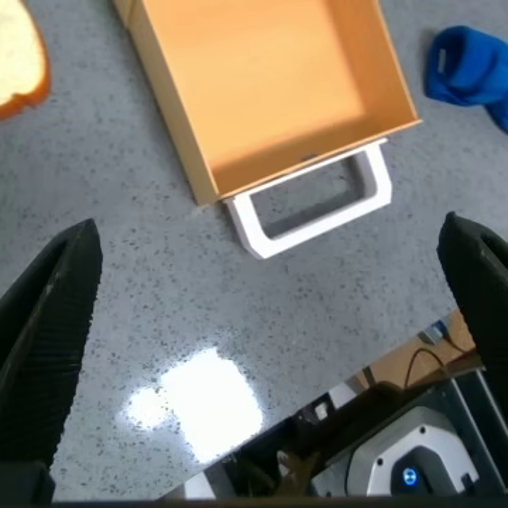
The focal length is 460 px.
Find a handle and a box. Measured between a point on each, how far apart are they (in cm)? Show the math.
Handle: at (263, 246), depth ≈ 36.2 cm
Box: at (278, 83), depth ≈ 40.6 cm
Offset in the image plane ≈ 14.6 cm
Depth offset = 40.6 - 36.2 = 4.4 cm
Straight-line distance = sqrt(offset in the image plane^2 + depth offset^2) = sqrt(14.6^2 + 4.4^2) = 15.2 cm
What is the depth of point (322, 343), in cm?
41.2
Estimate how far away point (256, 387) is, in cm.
38.9
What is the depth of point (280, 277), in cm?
40.2
